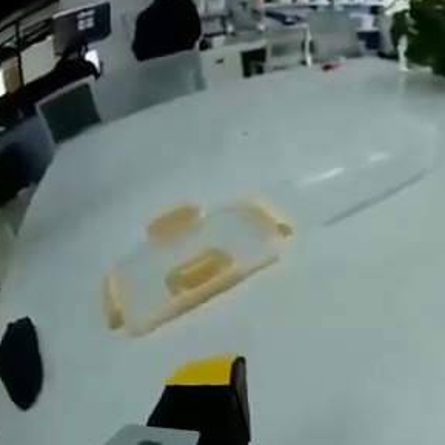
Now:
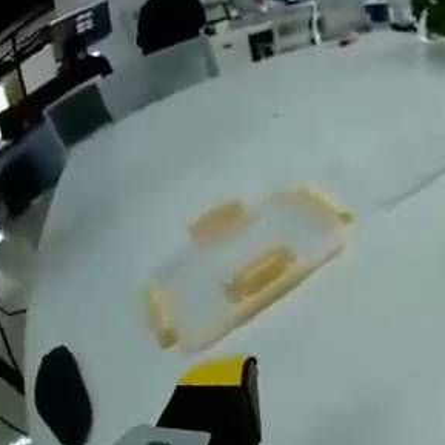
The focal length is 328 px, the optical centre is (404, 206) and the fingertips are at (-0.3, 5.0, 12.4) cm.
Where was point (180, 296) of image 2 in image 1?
[131, 286]
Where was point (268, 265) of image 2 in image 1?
[204, 265]
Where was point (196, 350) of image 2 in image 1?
[138, 333]
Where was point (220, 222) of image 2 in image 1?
[173, 223]
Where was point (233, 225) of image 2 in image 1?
[184, 227]
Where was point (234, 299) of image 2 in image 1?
[174, 292]
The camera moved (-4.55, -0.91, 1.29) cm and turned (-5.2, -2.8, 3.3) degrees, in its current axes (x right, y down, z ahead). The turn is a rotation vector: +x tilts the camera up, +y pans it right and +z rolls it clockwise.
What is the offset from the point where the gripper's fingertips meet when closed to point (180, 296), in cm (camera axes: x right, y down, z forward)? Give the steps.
In image 1: (131, 286)
Lens distortion: too large to triangulate
Depth ~ 22.4 cm
Right of the camera ~ -19.0 cm
Down from the camera ~ 7.7 cm
From the fingertips = (right, down, depth) - fingertips = (-19.0, 7.7, 22.4) - (-0.3, 5.0, 12.4) = (-18.7, 2.7, 10.0) cm
Would the fingertips close on that exact spot? no
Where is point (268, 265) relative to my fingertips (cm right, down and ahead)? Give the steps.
In image 1: (204, 265)
Lens distortion: too large to triangulate
Depth ~ 21.6 cm
Right of the camera ~ -9.6 cm
Down from the camera ~ 4.2 cm
From the fingertips = (right, down, depth) - fingertips = (-9.6, 4.2, 21.6) - (-0.3, 5.0, 12.4) = (-9.3, -0.8, 9.2) cm
Would the fingertips close on that exact spot? no
